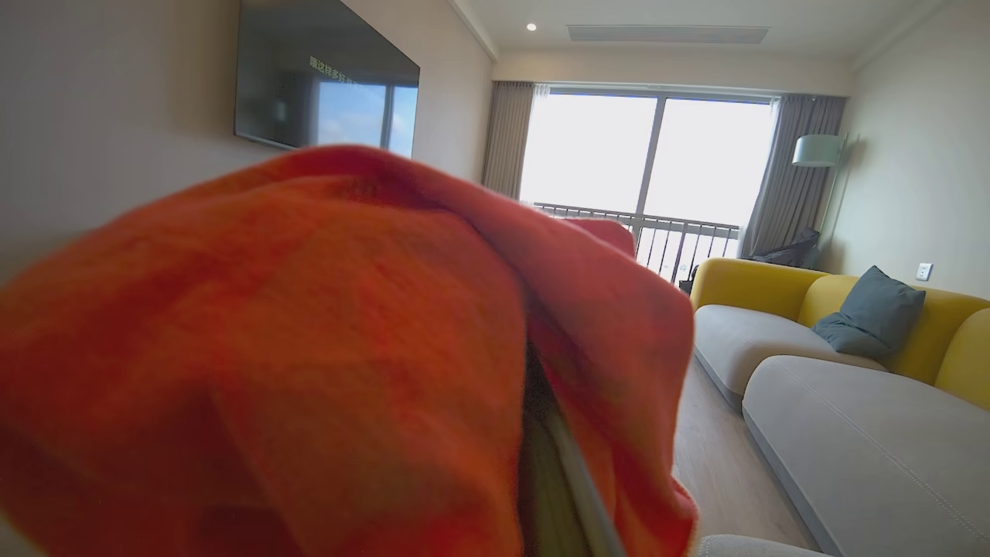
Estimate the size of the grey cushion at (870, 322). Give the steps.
Actual size ≈ 33.4 cm
Endpoints: (844, 353), (905, 283)
Apparent size = √((905 − 844)² + (353 − 283)²) = 93 px
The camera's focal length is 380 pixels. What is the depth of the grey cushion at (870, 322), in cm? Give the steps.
Depth = focal length × actual size / apparent size = 380 × 33.4 / 93 = 136.5 cm
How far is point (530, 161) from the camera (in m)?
3.602
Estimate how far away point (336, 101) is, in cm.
182.7
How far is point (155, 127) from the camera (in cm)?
121.8
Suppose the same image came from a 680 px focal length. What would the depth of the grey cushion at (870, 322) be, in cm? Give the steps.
Depth = focal length × actual size / apparent size = 680 × 33.4 / 93 = 244.2 cm
